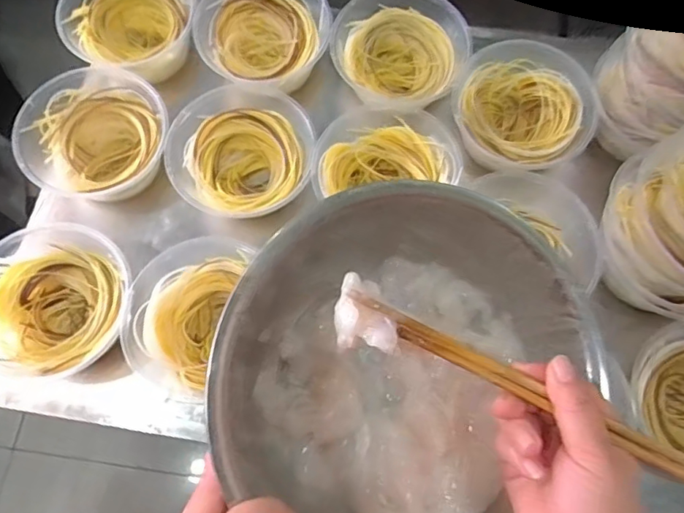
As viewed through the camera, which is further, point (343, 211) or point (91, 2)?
point (91, 2)

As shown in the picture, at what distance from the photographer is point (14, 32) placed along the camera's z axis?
1.75m

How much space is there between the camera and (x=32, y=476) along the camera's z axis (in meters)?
1.29

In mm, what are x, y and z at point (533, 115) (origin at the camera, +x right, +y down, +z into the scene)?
(239, -176, 667)

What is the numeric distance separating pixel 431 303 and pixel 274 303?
13.8cm

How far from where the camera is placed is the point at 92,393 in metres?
0.59

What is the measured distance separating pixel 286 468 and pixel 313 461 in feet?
0.07

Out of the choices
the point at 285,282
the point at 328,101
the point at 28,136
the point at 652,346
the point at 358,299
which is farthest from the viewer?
the point at 328,101

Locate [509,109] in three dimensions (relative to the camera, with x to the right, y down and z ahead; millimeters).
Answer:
(211, -186, 675)

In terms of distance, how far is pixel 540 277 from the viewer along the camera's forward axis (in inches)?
15.65

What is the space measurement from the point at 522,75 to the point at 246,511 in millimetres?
588

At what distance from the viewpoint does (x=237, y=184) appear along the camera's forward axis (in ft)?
2.12

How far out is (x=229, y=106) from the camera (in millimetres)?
646

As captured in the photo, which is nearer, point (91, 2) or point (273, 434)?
point (273, 434)

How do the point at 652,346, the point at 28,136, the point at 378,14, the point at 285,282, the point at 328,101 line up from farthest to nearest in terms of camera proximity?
the point at 328,101 → the point at 378,14 → the point at 28,136 → the point at 652,346 → the point at 285,282

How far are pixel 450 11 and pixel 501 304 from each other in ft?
1.31

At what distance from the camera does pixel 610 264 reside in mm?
553

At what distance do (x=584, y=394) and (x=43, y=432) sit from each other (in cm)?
137.2

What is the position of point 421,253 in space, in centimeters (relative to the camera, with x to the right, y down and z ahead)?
(6.6, -0.3, 44.6)

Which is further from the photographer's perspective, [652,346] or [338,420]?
[652,346]

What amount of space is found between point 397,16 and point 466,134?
18.2 centimetres

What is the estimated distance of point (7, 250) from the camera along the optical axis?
1.894 ft

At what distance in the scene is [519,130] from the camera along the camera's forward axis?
674mm
